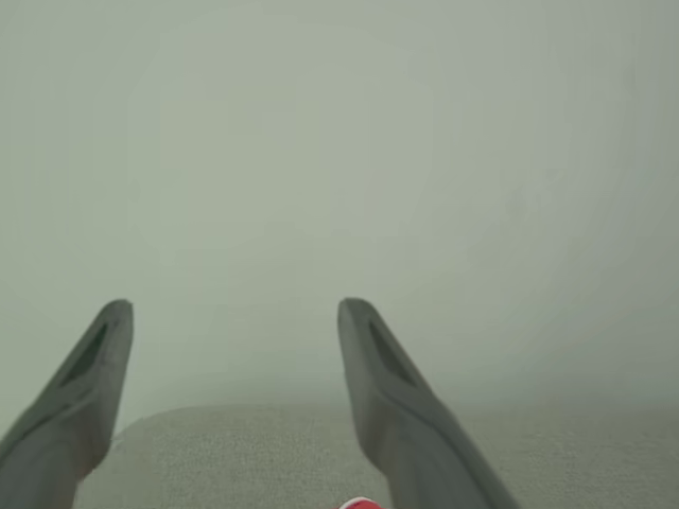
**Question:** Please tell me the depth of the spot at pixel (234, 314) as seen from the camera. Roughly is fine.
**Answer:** 54 cm

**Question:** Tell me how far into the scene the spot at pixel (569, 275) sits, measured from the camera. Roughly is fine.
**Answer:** 54 cm

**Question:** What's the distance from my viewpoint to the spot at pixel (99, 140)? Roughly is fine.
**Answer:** 48 cm

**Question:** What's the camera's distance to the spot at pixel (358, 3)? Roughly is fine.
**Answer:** 45 cm

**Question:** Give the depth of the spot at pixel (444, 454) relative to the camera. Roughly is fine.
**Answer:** 7 cm

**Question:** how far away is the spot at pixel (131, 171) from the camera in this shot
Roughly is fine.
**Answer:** 49 cm

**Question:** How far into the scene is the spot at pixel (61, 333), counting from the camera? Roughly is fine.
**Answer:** 54 cm

